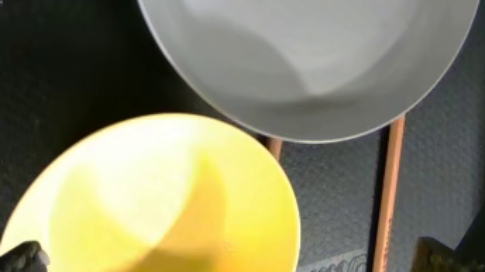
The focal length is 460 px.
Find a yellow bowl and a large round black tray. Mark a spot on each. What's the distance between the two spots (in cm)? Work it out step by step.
Yellow bowl: at (157, 210), depth ~ 21.7 cm
Large round black tray: at (28, 62), depth ~ 19.2 cm
Gap in the image plane ~ 8.4 cm
Depth gap = 21.7 - 19.2 = 2.5 cm
Straight-line distance = sqrt(gap in the image plane**2 + depth gap**2) = sqrt(8.4**2 + 2.5**2) = 8.8 cm
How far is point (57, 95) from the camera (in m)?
0.199
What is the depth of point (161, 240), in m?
0.223
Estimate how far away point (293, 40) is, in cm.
23.3
